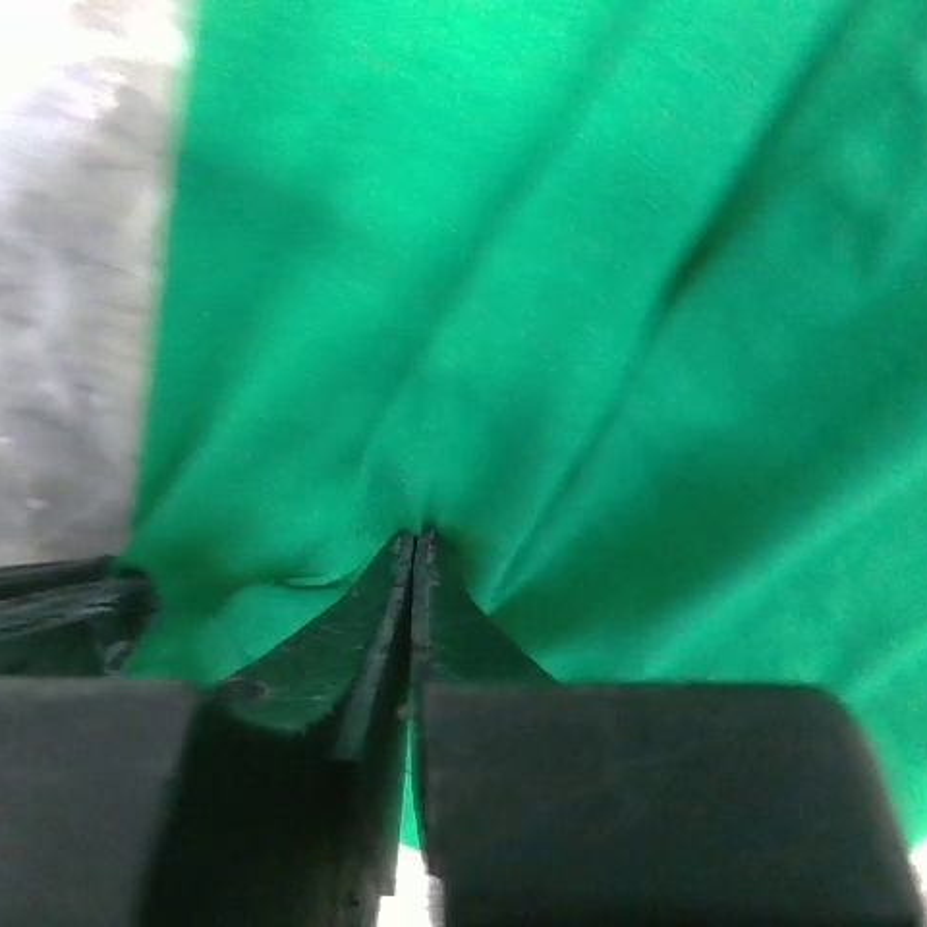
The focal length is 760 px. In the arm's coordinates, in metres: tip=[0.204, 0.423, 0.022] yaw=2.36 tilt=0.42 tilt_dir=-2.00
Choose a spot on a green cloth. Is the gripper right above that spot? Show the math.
Green cloth: at (649, 298)
Going straight down, the gripper lands at: (419, 546)
Offset right in the image ≈ 0.040 m
Offset up in the image ≈ 0.051 m
Image right, in the arm's axes = (cos(yaw), sin(yaw)) = (cos(2.36), sin(2.36)) = (-0.710, 0.704)
Image up, in the arm's axes = (-sin(yaw), cos(yaw)) = (-0.704, -0.710)
Move = offset right × image right + offset up × image up = 0.040 × (-0.710, 0.704) + 0.051 × (-0.704, -0.710) = (-0.064, -0.008) m
New position = tip + move = (0.204, 0.423) + (-0.064, -0.008) = (0.140, 0.415) m
Distance to move = √((-0.064)² + (-0.008)²) = 0.064 m
Lined up (within 0.02 m)? 0.064 ≥ 0.02, so no
